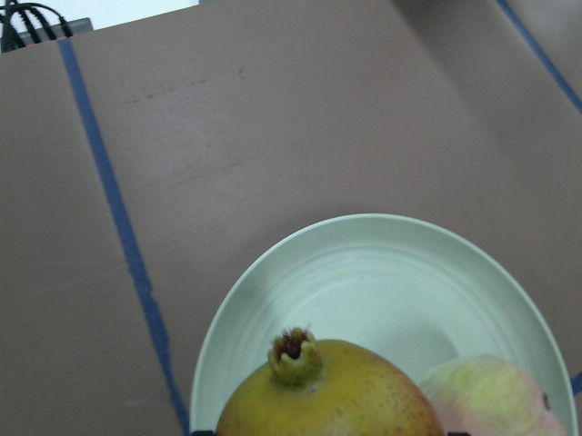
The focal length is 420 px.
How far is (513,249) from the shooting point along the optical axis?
314 millimetres

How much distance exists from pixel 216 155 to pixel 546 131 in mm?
278

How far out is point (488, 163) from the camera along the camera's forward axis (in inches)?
13.38

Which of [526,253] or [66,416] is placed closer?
[66,416]

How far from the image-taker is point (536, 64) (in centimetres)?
38.5

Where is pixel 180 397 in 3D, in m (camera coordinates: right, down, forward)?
(-0.067, 0.108, 0.251)

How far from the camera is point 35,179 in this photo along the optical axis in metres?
0.290

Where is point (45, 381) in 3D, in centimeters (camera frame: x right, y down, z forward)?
(-14.5, 9.7, 24.6)

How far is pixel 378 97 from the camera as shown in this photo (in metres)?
0.349

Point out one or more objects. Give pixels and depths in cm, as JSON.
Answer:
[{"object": "peach", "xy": [492, 400], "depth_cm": 20.7}]

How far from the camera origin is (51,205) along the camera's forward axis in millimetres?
285

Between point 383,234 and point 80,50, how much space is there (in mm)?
276

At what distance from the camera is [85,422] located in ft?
0.791

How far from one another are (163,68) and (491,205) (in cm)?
28.0

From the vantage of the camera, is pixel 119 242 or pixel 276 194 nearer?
pixel 119 242

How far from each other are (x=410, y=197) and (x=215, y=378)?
19.0cm

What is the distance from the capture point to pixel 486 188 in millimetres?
331

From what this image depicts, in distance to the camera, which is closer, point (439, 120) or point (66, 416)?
point (66, 416)
